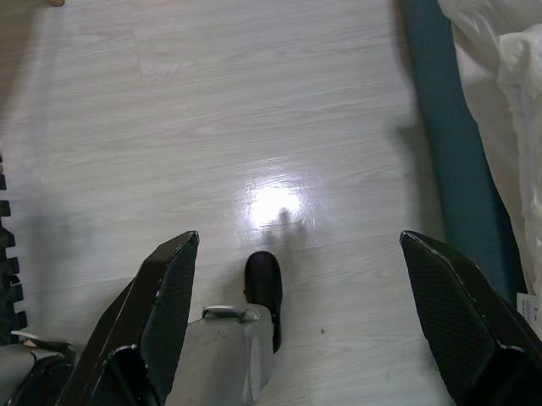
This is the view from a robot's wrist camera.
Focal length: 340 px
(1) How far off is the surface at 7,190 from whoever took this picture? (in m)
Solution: ~0.687 meters
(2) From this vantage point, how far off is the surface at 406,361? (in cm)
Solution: ~66.1 centimeters
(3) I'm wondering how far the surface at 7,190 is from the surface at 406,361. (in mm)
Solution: ~865 millimeters
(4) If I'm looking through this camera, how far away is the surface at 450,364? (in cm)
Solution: ~8.1 centimeters
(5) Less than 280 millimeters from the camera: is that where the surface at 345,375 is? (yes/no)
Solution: no
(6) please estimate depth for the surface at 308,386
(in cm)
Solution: ~66.3 centimeters
